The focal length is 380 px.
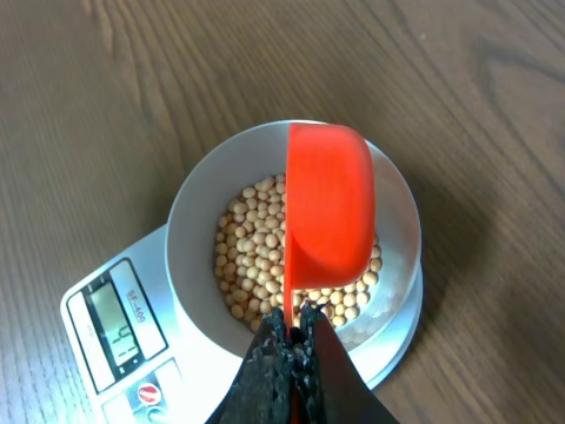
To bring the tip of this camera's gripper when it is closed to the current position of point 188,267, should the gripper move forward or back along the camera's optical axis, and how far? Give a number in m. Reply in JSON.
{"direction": "forward", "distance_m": 0.097}

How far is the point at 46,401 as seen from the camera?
253 millimetres

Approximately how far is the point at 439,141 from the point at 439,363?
148 mm

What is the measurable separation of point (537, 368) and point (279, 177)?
0.601ft

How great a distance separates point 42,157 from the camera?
324 mm

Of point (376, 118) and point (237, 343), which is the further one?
point (376, 118)

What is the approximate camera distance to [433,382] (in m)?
0.221

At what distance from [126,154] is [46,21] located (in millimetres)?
197

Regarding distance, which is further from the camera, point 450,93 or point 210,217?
point 450,93

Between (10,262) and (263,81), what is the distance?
24.4 centimetres

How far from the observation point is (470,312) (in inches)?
9.05

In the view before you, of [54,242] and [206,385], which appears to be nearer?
[206,385]

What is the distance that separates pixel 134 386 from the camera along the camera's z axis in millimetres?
229

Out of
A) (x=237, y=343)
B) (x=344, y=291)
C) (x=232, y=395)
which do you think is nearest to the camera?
(x=232, y=395)

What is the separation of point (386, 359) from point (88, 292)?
7.63 inches

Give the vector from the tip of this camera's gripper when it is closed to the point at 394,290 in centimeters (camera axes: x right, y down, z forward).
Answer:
(5.1, 0.1, 7.7)

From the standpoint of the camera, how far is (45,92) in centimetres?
34.8

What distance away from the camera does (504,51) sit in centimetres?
28.8

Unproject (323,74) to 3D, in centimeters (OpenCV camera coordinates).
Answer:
(3.3, -11.1, 30.7)

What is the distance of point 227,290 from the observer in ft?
0.696

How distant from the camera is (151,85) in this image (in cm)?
33.1

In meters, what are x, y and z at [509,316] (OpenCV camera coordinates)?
(0.135, 0.062, 0.226)

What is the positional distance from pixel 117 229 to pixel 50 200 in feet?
0.226

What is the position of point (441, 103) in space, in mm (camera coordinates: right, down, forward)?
(118, -81, 281)

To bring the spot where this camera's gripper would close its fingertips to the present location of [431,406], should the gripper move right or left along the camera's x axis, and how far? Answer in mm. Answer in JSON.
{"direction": "right", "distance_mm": 85}

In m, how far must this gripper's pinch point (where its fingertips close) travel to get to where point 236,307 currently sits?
0.113

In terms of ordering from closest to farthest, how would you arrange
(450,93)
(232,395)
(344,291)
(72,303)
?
1. (232,395)
2. (344,291)
3. (72,303)
4. (450,93)
